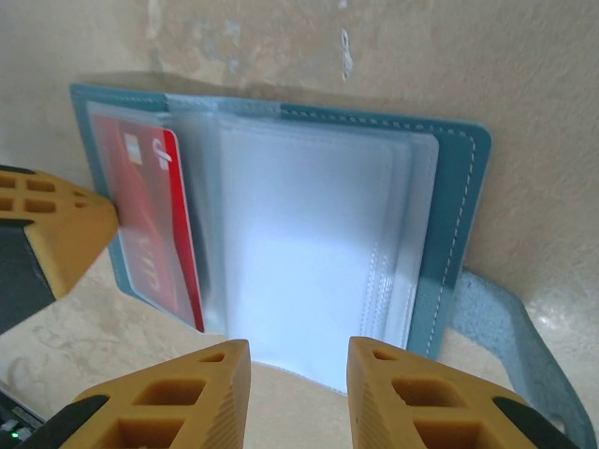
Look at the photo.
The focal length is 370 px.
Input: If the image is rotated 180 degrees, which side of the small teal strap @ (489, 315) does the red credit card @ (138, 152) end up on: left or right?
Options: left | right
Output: right
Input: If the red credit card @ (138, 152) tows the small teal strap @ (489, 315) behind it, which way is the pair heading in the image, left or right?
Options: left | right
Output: left
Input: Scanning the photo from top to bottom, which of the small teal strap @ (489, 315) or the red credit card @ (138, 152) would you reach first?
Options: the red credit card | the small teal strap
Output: the red credit card
